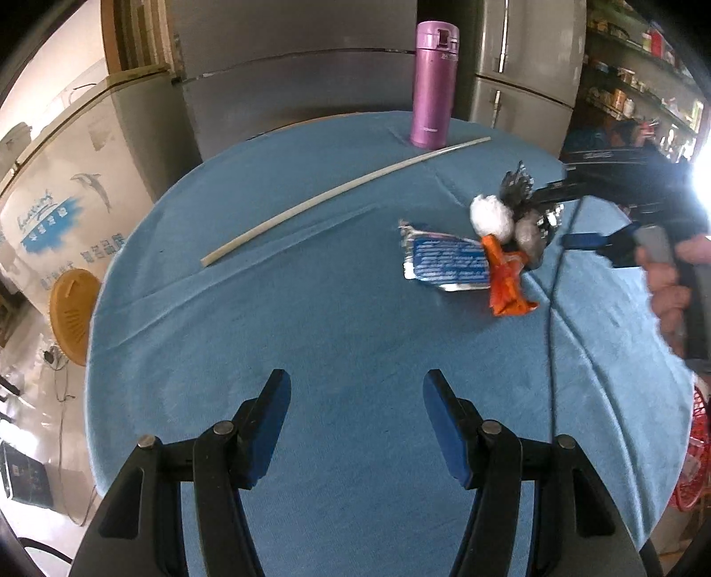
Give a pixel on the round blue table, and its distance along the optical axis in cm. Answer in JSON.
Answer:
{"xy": [311, 320], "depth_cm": 19.6}

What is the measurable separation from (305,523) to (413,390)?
0.11m

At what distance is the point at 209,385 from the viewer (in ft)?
0.54

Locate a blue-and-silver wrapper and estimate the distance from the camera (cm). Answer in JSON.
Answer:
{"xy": [445, 262], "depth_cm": 20.4}

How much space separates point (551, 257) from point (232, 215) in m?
0.36

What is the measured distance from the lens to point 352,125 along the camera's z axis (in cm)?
46.2

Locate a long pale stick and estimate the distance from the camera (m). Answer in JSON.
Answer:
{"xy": [335, 191], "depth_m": 0.292}

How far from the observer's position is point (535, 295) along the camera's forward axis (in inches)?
8.11

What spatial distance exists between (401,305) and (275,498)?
6.24 inches

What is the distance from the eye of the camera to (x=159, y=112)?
57.9 cm

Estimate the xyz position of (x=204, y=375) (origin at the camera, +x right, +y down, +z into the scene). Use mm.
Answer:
(-107, 51, 169)

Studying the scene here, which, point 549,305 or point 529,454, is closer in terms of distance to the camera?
point 529,454

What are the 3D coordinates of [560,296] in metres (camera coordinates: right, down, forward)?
(0.195, -0.007, 0.206)

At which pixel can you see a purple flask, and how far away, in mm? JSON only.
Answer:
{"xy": [433, 84], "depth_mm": 295}

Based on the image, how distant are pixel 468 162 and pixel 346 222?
10.07 inches

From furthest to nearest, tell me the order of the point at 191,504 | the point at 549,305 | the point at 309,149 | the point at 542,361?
the point at 309,149 → the point at 549,305 → the point at 542,361 → the point at 191,504

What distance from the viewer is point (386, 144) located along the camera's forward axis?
0.39 m

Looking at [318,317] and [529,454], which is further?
[318,317]

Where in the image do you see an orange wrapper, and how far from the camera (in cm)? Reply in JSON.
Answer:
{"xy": [507, 284], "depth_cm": 18.7}

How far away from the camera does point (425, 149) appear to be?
0.38 metres

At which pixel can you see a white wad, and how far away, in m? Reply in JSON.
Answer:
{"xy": [491, 215], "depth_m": 0.220}

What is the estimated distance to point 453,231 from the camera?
25.4 cm

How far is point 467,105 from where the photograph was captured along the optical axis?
0.66 m
